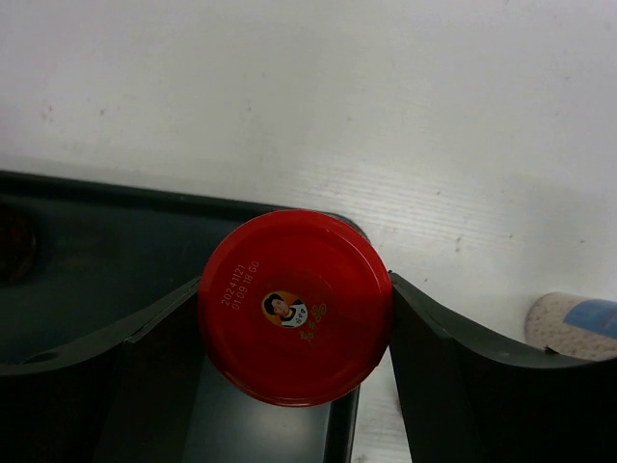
In this image, which is closer: pixel x=190, y=207 or the red-capped dark jar @ x=294, y=305?
red-capped dark jar @ x=294, y=305
Tell me how far it is between pixel x=563, y=164 and the red-capped dark jar @ x=294, y=305. Use cm. Roughly is fine.
30
Compute the depth of pixel x=536, y=130 in camera coordinates. Use cm. Roughly is fine.
31
How far back from the lens is pixel x=373, y=89? Use cm. Roughly is fine.
31
Depth of pixel x=31, y=345 from the viewer? Use cm. Roughly is fine.
29
What's the spatial distance between pixel x=536, y=130 and pixel x=517, y=178? Use cm. Roughly is fine.
4
